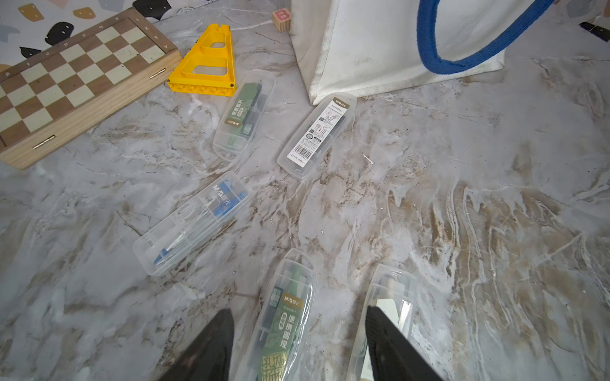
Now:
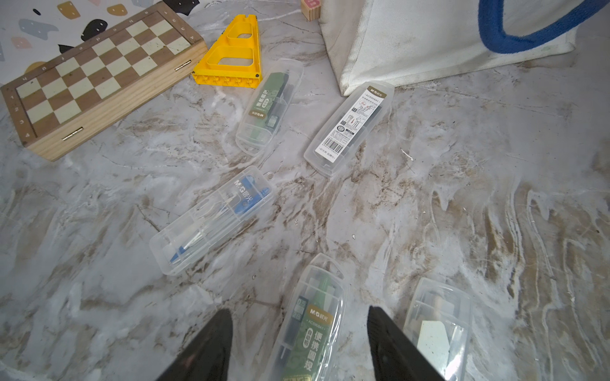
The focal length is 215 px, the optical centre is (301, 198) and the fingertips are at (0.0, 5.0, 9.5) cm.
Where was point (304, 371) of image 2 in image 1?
[280, 349]
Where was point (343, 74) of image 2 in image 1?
[311, 86]
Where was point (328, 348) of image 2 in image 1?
[300, 328]
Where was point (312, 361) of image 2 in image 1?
[287, 340]
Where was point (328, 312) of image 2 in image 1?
[300, 298]
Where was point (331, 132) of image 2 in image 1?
[301, 140]
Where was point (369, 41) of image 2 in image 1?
[332, 58]
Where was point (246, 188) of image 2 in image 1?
[224, 192]
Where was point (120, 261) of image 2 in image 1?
[103, 265]
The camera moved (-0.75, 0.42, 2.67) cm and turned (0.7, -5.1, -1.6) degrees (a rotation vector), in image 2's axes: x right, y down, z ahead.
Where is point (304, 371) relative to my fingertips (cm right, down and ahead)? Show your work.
Match in image 1: (280, 349)
Lens distortion: small
Corrected for the turn = (280, 349) rotated by (-0.7, 5.1, 1.6) degrees = (295, 352)
Parallax in y = 352 - 371 = -19 px
Pixels from centre = 352 - 198 = 154 px
Depth = (focal length * move down - pixels from centre * move ahead) / parallax = (215 * 0.42 - 154 * 2.67) / (-19) = (90.3 - 411.18) / (-19) = -320.88 / (-19) = 16.9 cm
Right of the camera ~ 0.3 cm
Down from the camera ~ 12.8 cm
Offset = (right, down, depth) - fingertips = (0.3, 12.8, 16.9) - (0.0, 5.0, 9.5) = (0.3, 7.8, 7.4) cm
Between the fingers? no
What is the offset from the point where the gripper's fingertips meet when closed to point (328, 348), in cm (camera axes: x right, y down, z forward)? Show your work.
Match in image 1: (300, 328)
Lens distortion: small
Corrected for the turn = (300, 328) rotated by (-0.7, 5.1, 1.6) degrees = (316, 332)
Parallax in y = 332 - 348 = -16 px
Pixels from centre = 332 - 198 = 134 px
Depth = (focal length * move down - pixels from centre * move ahead) / parallax = (215 * 0.42 - 134 * 2.67) / (-16) = (90.3 - 357.78) / (-16) = -267.48 / (-16) = 16.7 cm
Right of the camera ~ 2.1 cm
Down from the camera ~ 10.9 cm
Offset = (right, down, depth) - fingertips = (2.1, 10.9, 16.7) - (0.0, 5.0, 9.5) = (2.1, 5.9, 7.2) cm
Between the fingers? no
